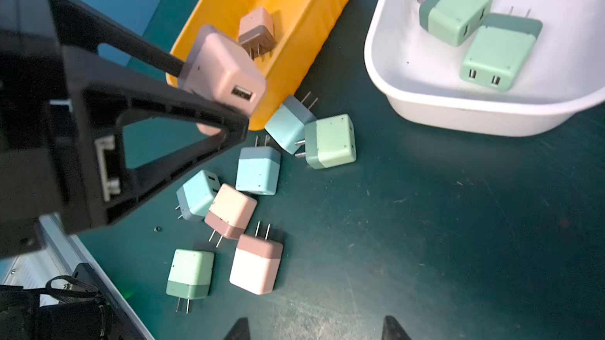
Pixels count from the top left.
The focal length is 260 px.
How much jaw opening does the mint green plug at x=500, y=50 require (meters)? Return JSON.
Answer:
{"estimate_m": 0.041}
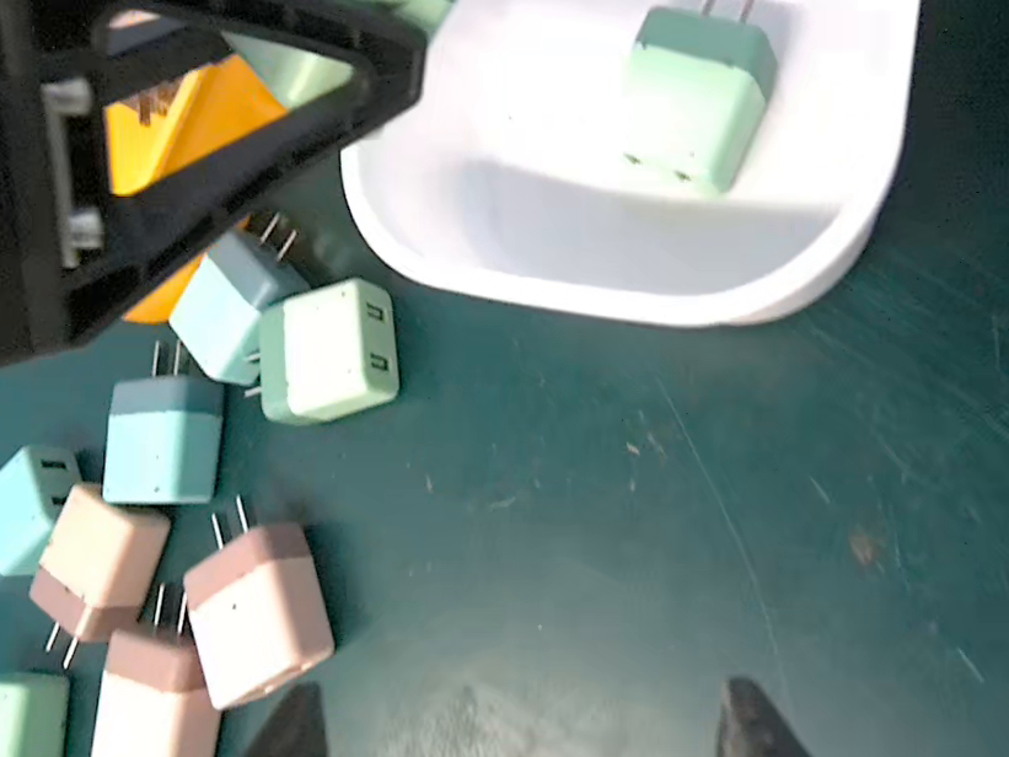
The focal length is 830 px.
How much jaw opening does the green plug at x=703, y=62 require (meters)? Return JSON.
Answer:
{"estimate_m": 0.044}
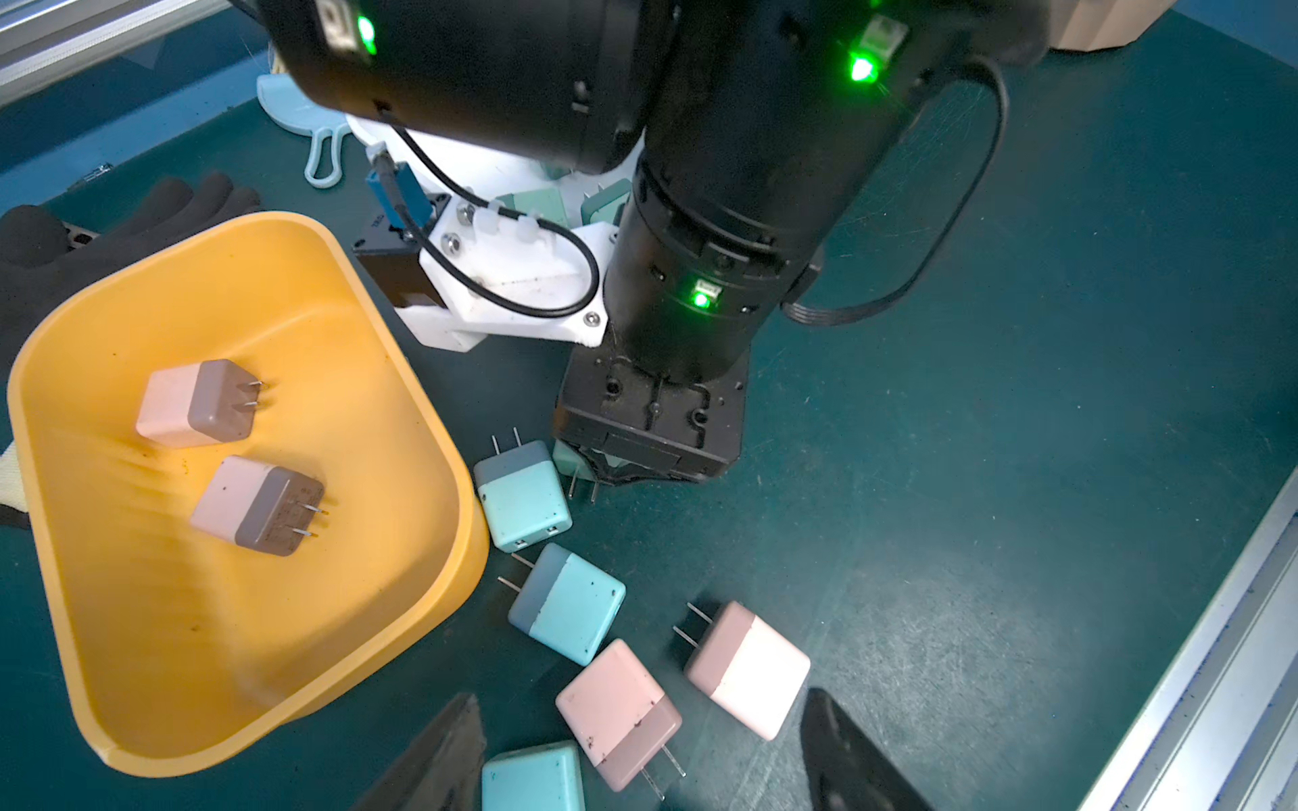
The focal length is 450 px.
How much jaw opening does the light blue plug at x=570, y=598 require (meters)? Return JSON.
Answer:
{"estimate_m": 0.044}
